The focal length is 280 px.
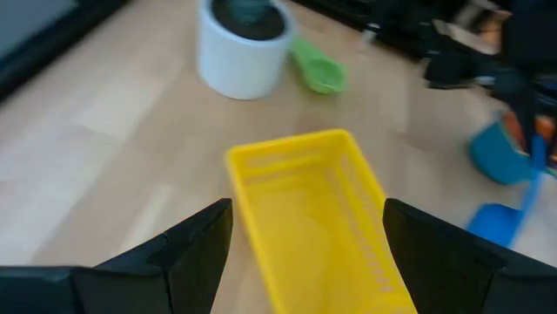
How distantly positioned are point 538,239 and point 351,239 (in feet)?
0.83

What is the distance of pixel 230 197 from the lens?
25.1 centimetres

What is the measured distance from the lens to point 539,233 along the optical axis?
336mm

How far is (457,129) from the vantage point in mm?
396

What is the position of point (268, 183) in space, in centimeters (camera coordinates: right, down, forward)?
(-1.1, 2.1, 26.0)

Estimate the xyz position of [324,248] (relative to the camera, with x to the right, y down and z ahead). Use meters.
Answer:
(0.038, 0.077, 0.248)

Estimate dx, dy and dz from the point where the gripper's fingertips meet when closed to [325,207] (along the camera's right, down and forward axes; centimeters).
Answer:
(3.3, 2.6, 16.0)

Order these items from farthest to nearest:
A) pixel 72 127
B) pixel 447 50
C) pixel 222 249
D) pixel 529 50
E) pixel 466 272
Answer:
pixel 447 50 > pixel 72 127 > pixel 529 50 > pixel 222 249 > pixel 466 272

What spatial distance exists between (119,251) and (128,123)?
0.387ft

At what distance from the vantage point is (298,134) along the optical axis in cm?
31.1

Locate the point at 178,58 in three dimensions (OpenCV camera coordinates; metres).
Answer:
(-0.116, -0.115, 0.320)

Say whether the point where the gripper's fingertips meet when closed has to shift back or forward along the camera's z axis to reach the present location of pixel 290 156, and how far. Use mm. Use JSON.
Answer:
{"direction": "forward", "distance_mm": 133}

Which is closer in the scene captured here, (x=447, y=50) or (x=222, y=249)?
(x=222, y=249)

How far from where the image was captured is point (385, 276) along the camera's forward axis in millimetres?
227

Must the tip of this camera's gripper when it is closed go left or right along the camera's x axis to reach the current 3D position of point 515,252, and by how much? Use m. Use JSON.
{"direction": "right", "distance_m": 0.045}

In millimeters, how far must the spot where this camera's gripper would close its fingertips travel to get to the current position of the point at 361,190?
144

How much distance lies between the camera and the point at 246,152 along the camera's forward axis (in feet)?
0.70

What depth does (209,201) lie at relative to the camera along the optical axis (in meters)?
0.24

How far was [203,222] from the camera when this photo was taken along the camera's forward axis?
8.3 cm

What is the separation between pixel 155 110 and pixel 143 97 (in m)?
0.02

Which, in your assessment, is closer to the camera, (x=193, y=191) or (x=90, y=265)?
(x=90, y=265)

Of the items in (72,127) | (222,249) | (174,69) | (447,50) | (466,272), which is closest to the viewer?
(466,272)

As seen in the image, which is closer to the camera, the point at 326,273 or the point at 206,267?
the point at 206,267

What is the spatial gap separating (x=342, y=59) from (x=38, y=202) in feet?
1.24

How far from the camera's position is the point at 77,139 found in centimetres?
24.0

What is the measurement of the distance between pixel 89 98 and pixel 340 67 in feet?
0.91

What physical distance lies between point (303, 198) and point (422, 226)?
189 millimetres
